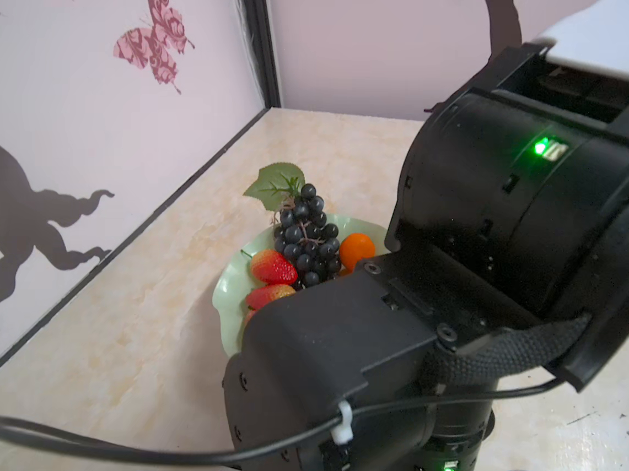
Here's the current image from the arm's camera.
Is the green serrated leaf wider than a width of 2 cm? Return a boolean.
true

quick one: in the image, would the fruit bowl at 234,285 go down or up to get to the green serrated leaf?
up

